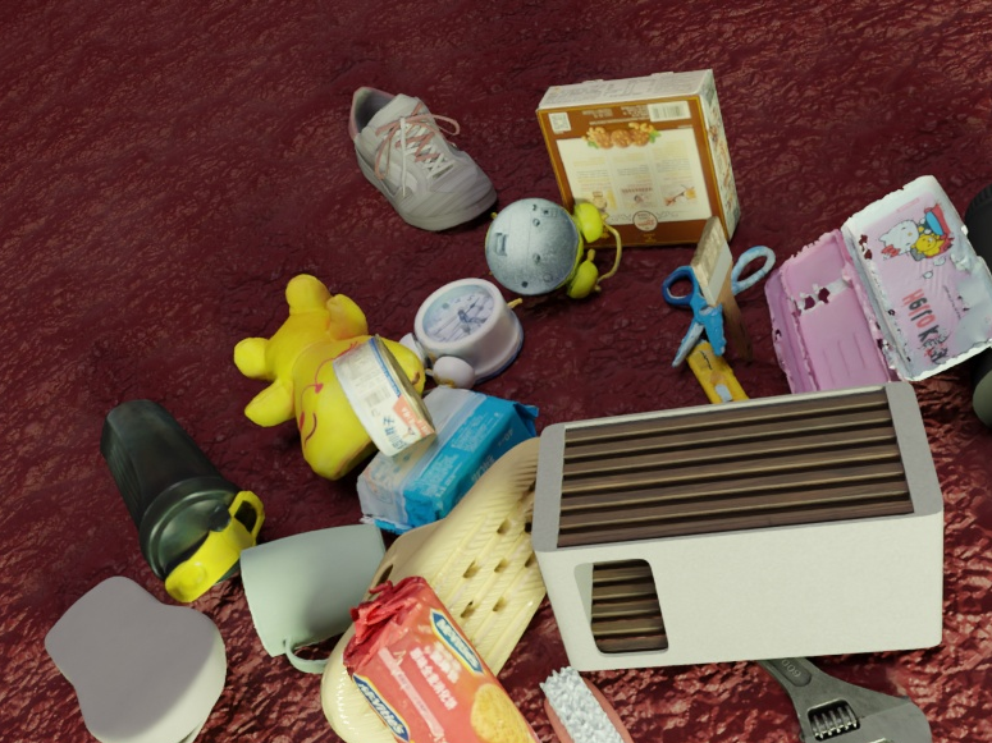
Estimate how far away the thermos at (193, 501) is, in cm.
99.3
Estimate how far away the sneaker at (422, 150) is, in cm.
119.3
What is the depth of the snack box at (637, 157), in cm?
99.8
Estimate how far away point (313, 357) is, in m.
0.965
